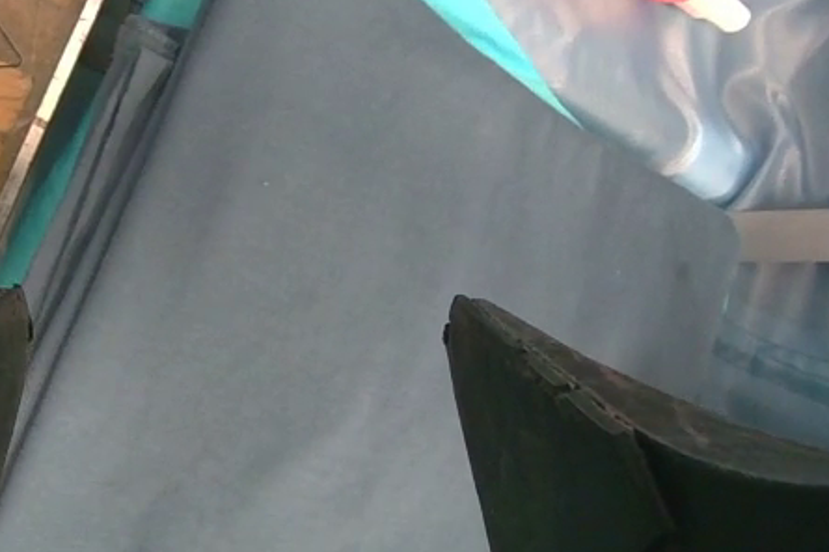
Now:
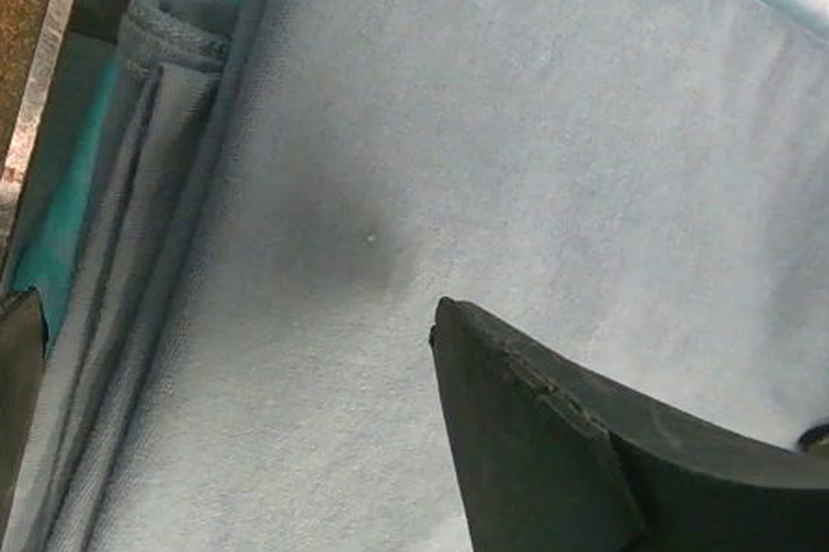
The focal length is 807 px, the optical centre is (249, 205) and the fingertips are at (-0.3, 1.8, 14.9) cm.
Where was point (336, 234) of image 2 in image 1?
[240, 174]
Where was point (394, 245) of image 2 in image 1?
[282, 193]
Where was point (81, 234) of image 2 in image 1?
[75, 164]
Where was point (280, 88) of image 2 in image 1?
[208, 70]
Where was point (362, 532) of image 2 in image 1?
[255, 430]
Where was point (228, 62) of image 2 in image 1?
[178, 57]
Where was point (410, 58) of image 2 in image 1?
[295, 70]
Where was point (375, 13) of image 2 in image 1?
[271, 37]
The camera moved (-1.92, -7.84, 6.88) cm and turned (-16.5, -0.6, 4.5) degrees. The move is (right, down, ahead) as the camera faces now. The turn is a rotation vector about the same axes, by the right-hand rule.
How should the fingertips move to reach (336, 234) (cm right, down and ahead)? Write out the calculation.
In image 1: (240, 174)
Lens distortion: small
Without the rotation = (240, 174) rotated by (16.5, 0.6, -4.5) degrees = (236, -67)
Disparity in y = -67 − 234 = -301 px
Pixels from centre = -67 − 205 = -272 px
Depth = (focal length × move down − pixels from centre × move ahead) ÷ disparity = (807 × (-7.84) − (-272) × 6.88) ÷ (-301) = (-6326.88 − (-1871.36)) ÷ (-301) = -4455.52 ÷ (-301) = 14.8 cm
Right of the camera = (x − centre x) × depth ÷ focal length = (336 − 249) × 14.8 ÷ 807 = 1.6 cm
Down from the camera = (y − centre y) × depth ÷ focal length = (234 − 205) × 14.8 ÷ 807 = 0.5 cm
Offset = (right, down, depth) − fingertips = (1.6, 0.5, 14.8) − (-0.3, 1.8, 14.9) = (1.9, -1.3, -0.1) cm
Would closing now pinch that exact spot? maybe
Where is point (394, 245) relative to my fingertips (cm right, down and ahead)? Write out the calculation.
In image 1: (282, 193)
Lens distortion: small
Without the rotation = (282, 193) rotated by (16.5, 0.6, -4.5) degrees = (282, -50)
Disparity in y = -50 − 245 = -295 px
Pixels from centre = -50 − 205 = -255 px
Depth = (focal length × move down − pixels from centre × move ahead) ÷ disparity = (807 × (-7.84) − (-255) × 6.88) ÷ (-295) = (-6326.88 − (-1754.4)) ÷ (-295) = -4572.48 ÷ (-295) = 15.5 cm
Right of the camera = (x − centre x) × depth ÷ focal length = (394 − 249) × 15.5 ÷ 807 = 2.8 cm
Down from the camera = (y − centre y) × depth ÷ focal length = (245 − 205) × 15.5 ÷ 807 = 0.8 cm
Offset = (right, down, depth) − fingertips = (2.8, 0.8, 15.5) − (-0.3, 1.8, 14.9) = (3.1, -1.0, 0.6) cm
Would closing now pinch that exact spot? maybe
